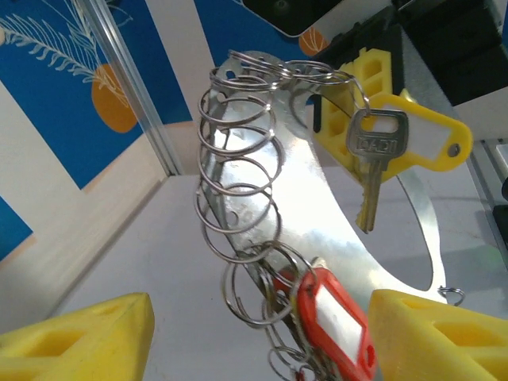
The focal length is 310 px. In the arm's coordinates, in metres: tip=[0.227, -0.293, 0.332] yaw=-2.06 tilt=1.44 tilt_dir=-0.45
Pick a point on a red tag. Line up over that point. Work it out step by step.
Red tag: at (337, 321)
Going straight down, the gripper lands at: (259, 306)
Gap right in the image ≈ 0.021 m
Gap up in the image ≈ 0.001 m
Image right, in the arm's axes = (cos(yaw), sin(yaw)) = (cos(-2.06), sin(-2.06)) = (-0.470, -0.883)
Image up, in the arm's axes = (-sin(yaw), cos(yaw)) = (0.883, -0.470)
Move = gap right × image right + gap up × image up = 0.021 × (-0.470, -0.883) + 0.001 × (0.883, -0.470) = (-0.009, -0.019) m
Target = tip + move = (0.227, -0.293) + (-0.009, -0.019) = (0.218, -0.312) m
Length of the move = √((-0.009)² + (-0.019)²) = 0.021 m
Lined up before the move (within 0.02 m)? 0.021 ≥ 0.02, so no
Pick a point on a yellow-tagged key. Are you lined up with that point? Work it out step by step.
Yellow-tagged key: at (373, 146)
Going straight down, the gripper lands at: (259, 306)
Gap right in the image ≈ 0.053 m
Gap up in the image ≈ 0.064 m
Image right, in the arm's axes = (cos(yaw), sin(yaw)) = (cos(-2.06), sin(-2.06)) = (-0.470, -0.883)
Image up, in the arm's axes = (-sin(yaw), cos(yaw)) = (0.883, -0.470)
Move = gap right × image right + gap up × image up = 0.053 × (-0.470, -0.883) + 0.064 × (0.883, -0.470) = (0.032, -0.077) m
Target = tip + move = (0.227, -0.293) + (0.032, -0.077) = (0.259, -0.370) m
Length of the move = √(0.032² + (-0.077)²) = 0.083 m
Lined up (within 0.02 m)? 0.083 ≥ 0.02, so no
